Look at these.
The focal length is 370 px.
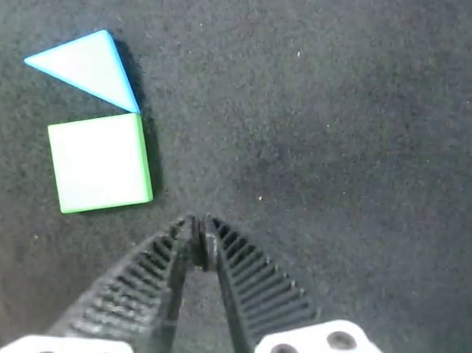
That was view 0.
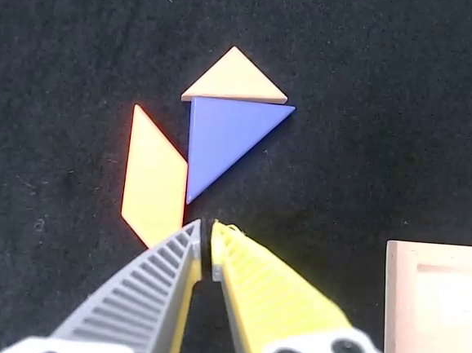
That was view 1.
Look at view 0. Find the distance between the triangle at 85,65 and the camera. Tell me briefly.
Somewhere near 14.0 cm.
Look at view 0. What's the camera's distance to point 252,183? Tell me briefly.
About 14.9 cm from the camera.
